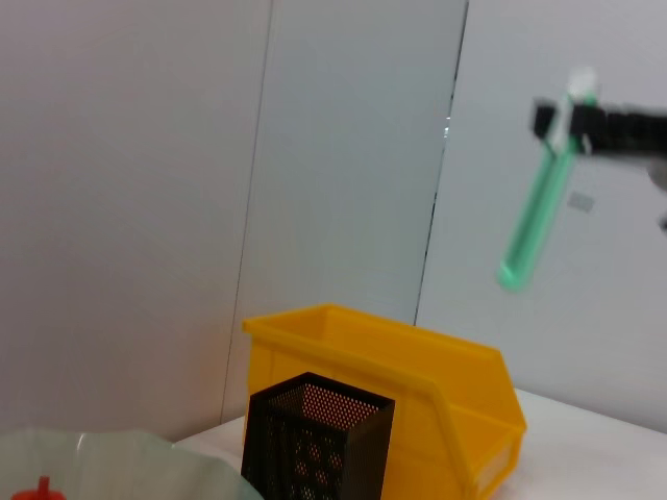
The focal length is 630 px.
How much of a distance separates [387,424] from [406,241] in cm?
48.9

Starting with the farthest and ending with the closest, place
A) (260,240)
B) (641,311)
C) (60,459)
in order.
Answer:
(641,311) → (260,240) → (60,459)

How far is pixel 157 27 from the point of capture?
474mm

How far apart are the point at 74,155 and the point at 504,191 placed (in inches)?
23.97

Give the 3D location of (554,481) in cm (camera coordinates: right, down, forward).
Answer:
(21.3, 21.5, 59.9)

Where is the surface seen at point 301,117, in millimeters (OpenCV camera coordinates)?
(-25, -136, 639)

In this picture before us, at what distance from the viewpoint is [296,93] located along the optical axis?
62.5 cm

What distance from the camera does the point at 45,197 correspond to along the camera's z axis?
1.400 ft

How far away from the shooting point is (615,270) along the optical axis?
814 mm

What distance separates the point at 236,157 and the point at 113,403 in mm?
232

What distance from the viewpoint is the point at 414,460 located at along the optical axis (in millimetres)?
469

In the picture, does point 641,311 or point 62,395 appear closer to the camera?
point 62,395

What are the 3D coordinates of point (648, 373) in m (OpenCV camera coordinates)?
(0.402, 0.151, 0.800)

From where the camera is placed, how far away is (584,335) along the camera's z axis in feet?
2.745

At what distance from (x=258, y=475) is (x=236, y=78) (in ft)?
1.084

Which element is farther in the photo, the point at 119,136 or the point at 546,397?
the point at 546,397

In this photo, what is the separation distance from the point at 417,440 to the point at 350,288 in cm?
33.5

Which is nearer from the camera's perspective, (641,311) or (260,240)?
(260,240)

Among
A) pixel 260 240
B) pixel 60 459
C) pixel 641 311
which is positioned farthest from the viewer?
pixel 641 311

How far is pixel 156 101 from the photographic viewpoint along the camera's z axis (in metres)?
0.486

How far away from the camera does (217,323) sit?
59.4cm

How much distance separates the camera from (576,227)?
32.89 inches

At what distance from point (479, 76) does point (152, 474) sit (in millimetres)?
692
